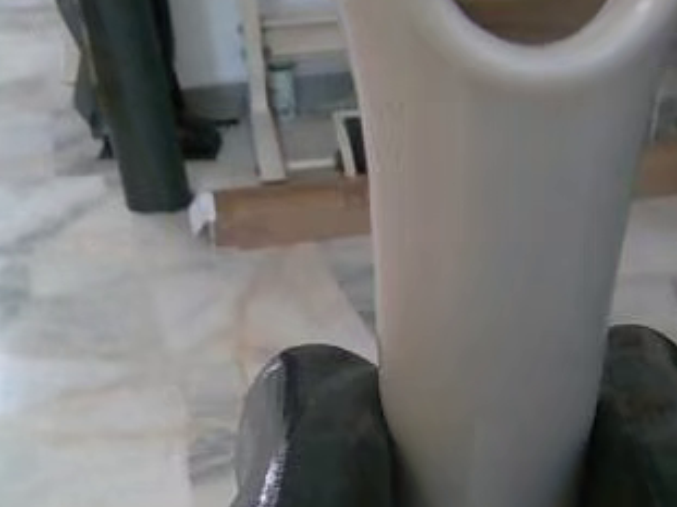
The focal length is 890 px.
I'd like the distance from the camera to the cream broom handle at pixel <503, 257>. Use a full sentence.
The z-distance from the camera to the cream broom handle at pixel <503, 257> is 6.7 centimeters.
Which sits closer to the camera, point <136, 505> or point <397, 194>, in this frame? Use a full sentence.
Between point <397, 194> and point <136, 505>, the nearer to the camera turns out to be point <397, 194>.
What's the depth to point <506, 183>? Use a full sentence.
The camera sees point <506, 183> at a depth of 6.4 centimeters.
